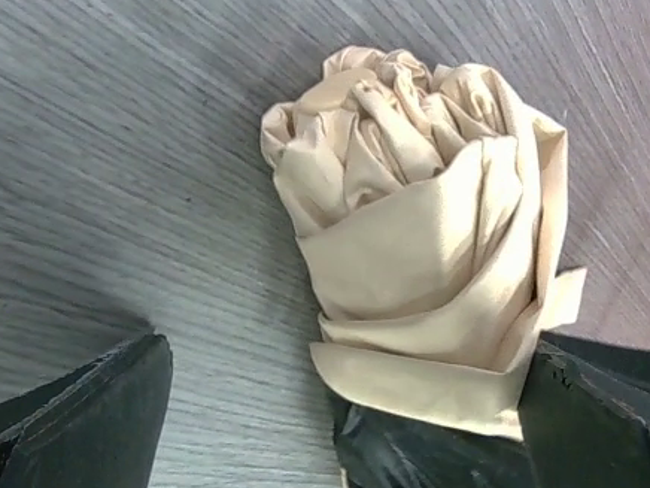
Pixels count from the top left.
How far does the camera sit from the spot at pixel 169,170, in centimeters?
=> ~14.2 centimeters
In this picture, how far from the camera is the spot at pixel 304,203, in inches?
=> ~6.0 inches
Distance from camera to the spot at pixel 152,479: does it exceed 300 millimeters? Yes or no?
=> no
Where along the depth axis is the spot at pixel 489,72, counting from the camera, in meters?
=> ~0.153 meters
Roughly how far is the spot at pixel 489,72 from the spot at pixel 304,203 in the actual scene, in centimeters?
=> ~5.9 centimeters
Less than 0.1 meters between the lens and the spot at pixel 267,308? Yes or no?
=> no
